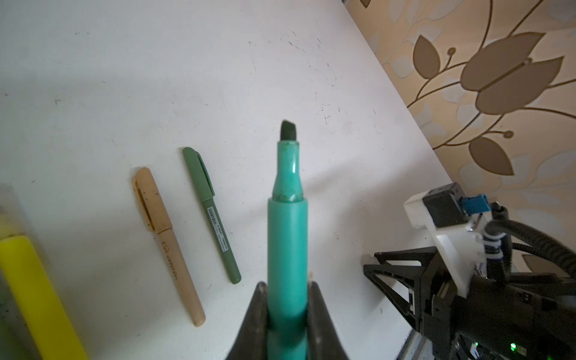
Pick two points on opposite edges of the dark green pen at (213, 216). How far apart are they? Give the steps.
Physical span ≈ 13.5 cm
Edges: (188, 147), (238, 282)
Span in the image = √((238 - 188)² + (282 - 147)²) = 144 px
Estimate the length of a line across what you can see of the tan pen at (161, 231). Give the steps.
Physical span ≈ 13.5 cm
Edges: (137, 171), (199, 326)
Span in the image = √((199 - 137)² + (326 - 171)²) = 167 px
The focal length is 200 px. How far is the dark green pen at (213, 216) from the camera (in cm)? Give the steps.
Depth = focal length · physical span / span in the image = 200 · 13.5 / 144 = 18.8 cm
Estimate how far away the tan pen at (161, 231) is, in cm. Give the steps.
Depth = focal length · physical span / span in the image = 200 · 13.5 / 167 = 16.2 cm
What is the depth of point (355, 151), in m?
0.363
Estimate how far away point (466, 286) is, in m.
0.195
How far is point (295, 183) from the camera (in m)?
0.063
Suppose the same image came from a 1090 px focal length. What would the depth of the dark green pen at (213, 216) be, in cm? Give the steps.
Depth = focal length · physical span / span in the image = 1090 · 13.5 / 144 = 102.2 cm
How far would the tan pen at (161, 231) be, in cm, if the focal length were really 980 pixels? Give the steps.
Depth = focal length · physical span / span in the image = 980 · 13.5 / 167 = 79.2 cm
